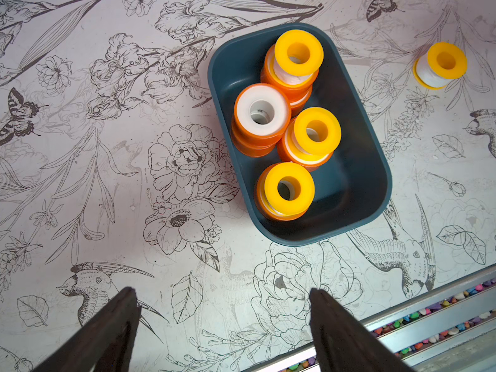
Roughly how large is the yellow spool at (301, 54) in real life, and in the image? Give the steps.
Physical size ~ 5.9 cm
Edges: (276, 42), (320, 64)
Size in pixels = sqrt((320 - 276)**2 + (64 - 42)**2) = 49 px
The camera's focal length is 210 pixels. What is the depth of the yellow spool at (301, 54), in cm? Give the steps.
Depth = focal length * physical size / size in pixels = 210 * 5.9 / 49 = 25.3 cm
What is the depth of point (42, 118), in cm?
31.7
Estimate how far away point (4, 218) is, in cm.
28.9
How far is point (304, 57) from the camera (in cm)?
26.0
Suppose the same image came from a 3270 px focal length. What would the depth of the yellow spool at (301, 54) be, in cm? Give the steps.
Depth = focal length * physical size / size in pixels = 3270 * 5.9 / 49 = 393.7 cm
